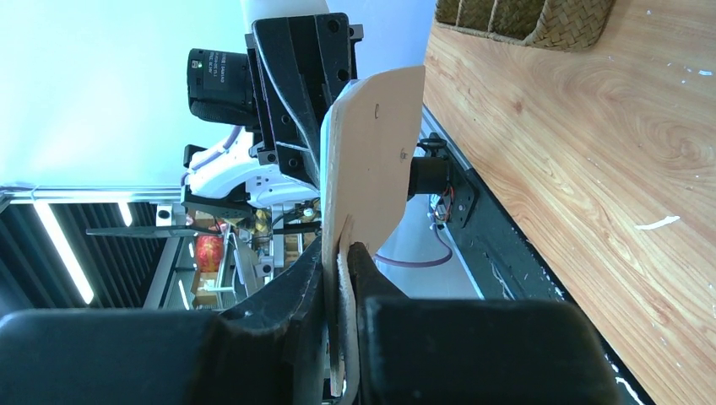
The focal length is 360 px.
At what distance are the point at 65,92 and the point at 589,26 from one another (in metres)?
0.89

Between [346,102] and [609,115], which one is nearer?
[346,102]

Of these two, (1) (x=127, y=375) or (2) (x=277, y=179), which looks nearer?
(1) (x=127, y=375)

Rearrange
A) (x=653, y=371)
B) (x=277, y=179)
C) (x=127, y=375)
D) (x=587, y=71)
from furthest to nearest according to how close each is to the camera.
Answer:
(x=277, y=179) > (x=587, y=71) > (x=653, y=371) > (x=127, y=375)

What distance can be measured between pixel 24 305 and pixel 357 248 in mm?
3292

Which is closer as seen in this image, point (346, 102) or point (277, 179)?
point (346, 102)

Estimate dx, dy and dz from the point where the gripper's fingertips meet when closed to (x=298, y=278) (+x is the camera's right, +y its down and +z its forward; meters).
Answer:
(-0.010, 0.004, -0.049)

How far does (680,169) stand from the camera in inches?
9.94

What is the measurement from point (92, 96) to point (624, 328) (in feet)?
3.08

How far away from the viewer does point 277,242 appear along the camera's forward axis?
103.4 centimetres

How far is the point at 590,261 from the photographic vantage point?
0.33m

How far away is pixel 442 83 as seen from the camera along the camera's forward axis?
64.0 cm

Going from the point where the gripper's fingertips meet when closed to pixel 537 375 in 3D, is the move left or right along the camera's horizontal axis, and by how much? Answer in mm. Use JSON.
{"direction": "right", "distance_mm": 21}

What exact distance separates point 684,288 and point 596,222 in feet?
0.28

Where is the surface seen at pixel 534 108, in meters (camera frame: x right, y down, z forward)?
(0.202, -0.104, 0.405)

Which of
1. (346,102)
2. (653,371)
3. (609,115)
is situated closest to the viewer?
(346,102)

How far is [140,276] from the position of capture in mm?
4082

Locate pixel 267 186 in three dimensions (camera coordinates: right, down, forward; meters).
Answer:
(-0.137, -0.021, 0.571)

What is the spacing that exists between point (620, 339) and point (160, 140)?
2.889 feet

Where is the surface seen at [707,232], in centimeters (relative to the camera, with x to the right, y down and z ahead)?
(23.3, 2.1, 23.7)

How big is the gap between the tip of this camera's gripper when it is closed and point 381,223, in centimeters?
3.9

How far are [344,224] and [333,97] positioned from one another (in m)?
0.11

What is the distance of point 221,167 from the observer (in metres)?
0.47

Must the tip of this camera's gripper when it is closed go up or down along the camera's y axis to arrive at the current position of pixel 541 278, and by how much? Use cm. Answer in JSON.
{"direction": "down", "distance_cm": 6.7}

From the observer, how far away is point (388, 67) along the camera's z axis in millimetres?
792

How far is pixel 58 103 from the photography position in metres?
0.74

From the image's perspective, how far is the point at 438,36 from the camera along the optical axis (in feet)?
2.15
